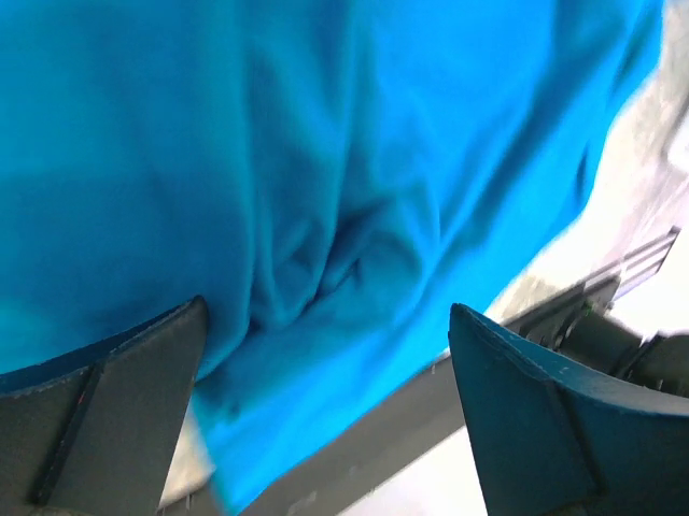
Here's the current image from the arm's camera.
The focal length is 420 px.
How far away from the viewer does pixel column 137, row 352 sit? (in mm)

100 mm

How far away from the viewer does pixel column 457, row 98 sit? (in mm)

190 mm

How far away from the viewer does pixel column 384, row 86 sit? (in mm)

159 mm

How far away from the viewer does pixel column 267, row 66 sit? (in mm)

125 mm

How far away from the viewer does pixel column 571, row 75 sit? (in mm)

221 mm

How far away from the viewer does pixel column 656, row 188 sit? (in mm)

443 mm

